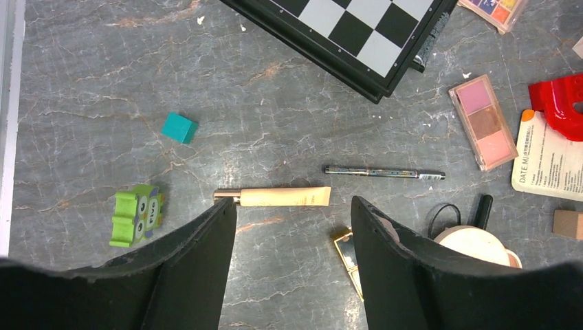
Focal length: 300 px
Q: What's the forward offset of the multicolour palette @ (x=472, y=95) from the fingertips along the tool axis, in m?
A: The approach-axis offset between the TCP and the multicolour palette @ (x=472, y=95) is 0.20 m.
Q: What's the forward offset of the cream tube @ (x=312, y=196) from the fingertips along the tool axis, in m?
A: The approach-axis offset between the TCP and the cream tube @ (x=312, y=196) is 0.10 m.
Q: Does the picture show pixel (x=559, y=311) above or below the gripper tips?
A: Pixel (x=559, y=311) appears below the gripper tips in the picture.
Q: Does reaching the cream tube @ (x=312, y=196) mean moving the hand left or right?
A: Aligning the TCP with the cream tube @ (x=312, y=196) requires a shift to the right.
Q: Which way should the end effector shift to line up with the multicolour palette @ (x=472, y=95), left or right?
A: Measured against the claw, the multicolour palette @ (x=472, y=95) lies right.
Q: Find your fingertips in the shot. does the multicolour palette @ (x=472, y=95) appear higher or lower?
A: The multicolour palette @ (x=472, y=95) is higher in the shot.
